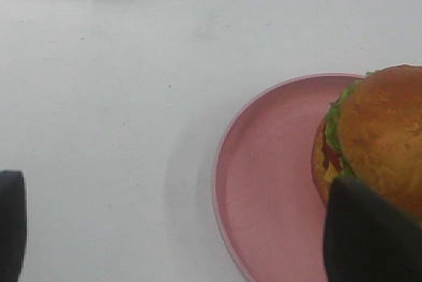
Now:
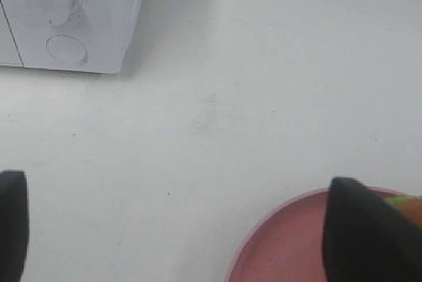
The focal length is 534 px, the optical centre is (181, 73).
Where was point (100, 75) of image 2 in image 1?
out of view
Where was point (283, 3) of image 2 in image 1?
out of view
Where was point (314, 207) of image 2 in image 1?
[302, 97]
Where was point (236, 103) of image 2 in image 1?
[233, 16]
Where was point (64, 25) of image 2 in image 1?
out of view
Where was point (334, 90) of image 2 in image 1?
[325, 7]
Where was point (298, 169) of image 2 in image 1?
[289, 69]
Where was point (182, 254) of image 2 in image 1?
[181, 133]
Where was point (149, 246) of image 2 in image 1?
[151, 126]
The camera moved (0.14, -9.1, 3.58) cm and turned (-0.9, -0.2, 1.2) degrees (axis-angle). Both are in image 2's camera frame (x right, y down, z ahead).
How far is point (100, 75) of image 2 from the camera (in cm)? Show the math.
In image 1: out of view, so can't triangulate
Depth by eye ≈ 50.5 cm
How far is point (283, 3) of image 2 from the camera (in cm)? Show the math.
In image 1: out of view, so can't triangulate
Depth by eye ≈ 56.4 cm
